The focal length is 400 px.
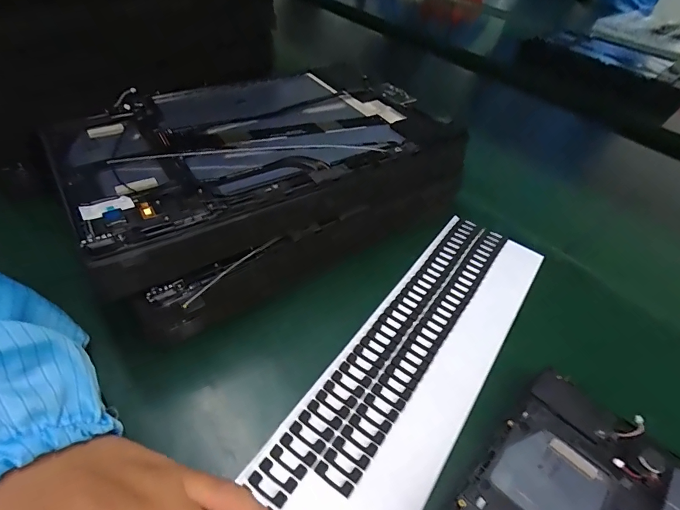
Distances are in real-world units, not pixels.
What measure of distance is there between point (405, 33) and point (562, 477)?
4.541 ft

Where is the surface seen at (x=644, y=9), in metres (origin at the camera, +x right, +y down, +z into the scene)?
(0.770, -0.621, 1.006)

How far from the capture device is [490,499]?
0.168 metres

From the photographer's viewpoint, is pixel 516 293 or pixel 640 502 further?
pixel 516 293

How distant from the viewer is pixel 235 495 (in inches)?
6.26

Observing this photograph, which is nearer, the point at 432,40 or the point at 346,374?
the point at 346,374

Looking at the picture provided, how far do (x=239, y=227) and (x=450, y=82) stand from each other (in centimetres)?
128.0

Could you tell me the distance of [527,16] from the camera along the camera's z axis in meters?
1.115

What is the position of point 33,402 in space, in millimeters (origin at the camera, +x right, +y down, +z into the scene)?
(-118, 57, 153)

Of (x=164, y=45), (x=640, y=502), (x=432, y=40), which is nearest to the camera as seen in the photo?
(x=640, y=502)

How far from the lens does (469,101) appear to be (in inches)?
50.01

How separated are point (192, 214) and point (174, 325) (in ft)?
0.213

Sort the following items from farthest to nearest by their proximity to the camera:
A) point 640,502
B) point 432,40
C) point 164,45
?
point 432,40
point 164,45
point 640,502

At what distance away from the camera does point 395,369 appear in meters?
0.224

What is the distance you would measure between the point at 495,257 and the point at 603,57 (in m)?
0.546

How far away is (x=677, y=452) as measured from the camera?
0.609ft

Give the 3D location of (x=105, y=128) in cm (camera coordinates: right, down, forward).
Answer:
(-14.7, -7.9, 24.9)

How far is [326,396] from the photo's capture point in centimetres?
21.0

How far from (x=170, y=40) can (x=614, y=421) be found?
42.5cm

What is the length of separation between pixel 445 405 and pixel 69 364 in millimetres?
179

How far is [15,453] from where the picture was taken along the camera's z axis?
139 mm

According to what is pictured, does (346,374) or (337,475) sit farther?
(346,374)

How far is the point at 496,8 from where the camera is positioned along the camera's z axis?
1.115 metres
